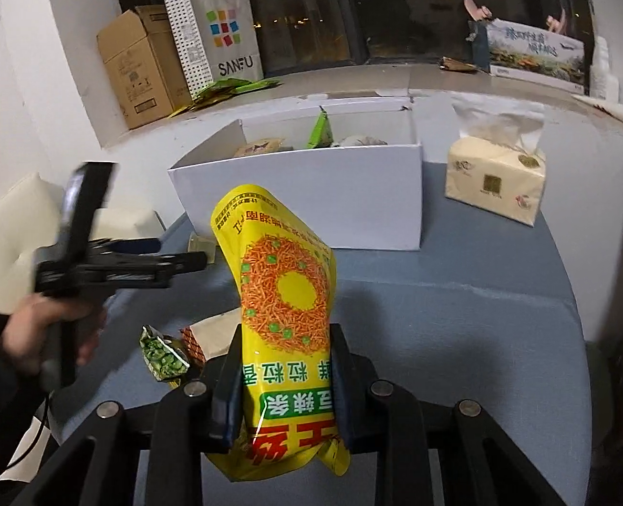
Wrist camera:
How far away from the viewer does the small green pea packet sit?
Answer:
0.210 m
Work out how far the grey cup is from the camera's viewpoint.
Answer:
can't see any grey cup
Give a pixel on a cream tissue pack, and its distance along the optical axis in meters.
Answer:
(494, 176), 0.297 m
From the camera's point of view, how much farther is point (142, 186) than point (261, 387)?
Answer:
0.691 m
